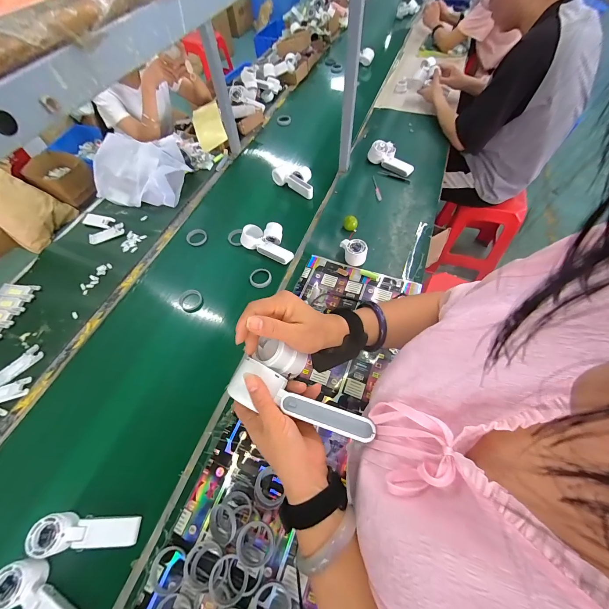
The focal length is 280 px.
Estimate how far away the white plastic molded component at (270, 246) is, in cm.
82.8
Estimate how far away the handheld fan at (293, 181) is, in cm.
97.4
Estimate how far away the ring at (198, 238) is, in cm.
88.7
